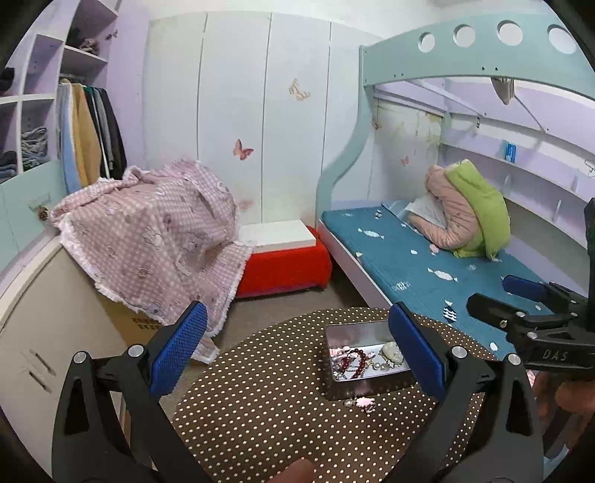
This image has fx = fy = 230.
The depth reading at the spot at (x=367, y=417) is 228 mm.
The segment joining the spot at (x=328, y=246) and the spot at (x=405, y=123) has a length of 1131 mm.
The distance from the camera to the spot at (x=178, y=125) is 1082 mm.
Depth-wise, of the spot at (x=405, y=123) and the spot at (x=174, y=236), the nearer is the spot at (x=174, y=236).
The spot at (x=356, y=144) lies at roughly 1431 mm from the camera.
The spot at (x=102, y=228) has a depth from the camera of 551 mm.
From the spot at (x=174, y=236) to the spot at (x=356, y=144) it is 1271 mm.
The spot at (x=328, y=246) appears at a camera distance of 1453 mm.
